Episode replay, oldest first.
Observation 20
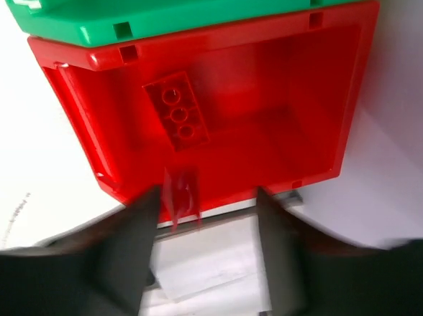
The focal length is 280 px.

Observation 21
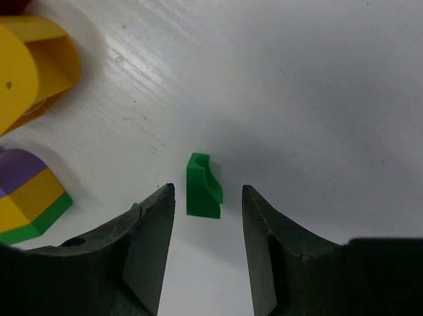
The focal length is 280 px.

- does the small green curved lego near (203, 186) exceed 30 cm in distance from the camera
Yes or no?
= no
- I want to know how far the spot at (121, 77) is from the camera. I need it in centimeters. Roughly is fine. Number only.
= 14
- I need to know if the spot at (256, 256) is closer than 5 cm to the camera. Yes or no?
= no
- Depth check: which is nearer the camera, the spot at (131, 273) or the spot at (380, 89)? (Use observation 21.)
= spot at (131, 273)
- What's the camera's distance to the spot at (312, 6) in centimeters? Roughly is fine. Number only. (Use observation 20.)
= 13
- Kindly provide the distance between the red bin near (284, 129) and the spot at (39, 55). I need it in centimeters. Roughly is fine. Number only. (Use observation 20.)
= 18
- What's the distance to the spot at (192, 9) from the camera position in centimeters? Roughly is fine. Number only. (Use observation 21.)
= 12
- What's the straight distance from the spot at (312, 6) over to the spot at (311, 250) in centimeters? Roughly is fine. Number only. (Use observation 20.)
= 12
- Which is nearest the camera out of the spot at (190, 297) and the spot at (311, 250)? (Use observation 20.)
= spot at (311, 250)
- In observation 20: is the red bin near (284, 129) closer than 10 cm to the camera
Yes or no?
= no
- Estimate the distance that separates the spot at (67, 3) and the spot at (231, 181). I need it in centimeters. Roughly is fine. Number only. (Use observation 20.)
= 15
